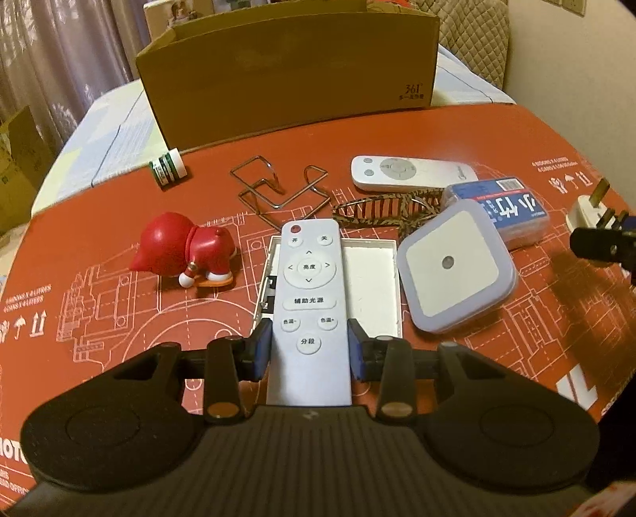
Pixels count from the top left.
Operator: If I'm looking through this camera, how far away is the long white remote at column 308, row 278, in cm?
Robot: 16.3
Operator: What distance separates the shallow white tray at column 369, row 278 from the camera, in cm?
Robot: 19.1
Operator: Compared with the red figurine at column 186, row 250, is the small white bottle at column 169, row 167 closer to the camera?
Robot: no
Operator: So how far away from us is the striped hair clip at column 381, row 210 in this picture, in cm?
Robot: 22.4
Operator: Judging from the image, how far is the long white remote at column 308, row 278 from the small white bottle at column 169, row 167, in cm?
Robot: 19.1
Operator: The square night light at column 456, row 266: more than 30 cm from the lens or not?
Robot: no
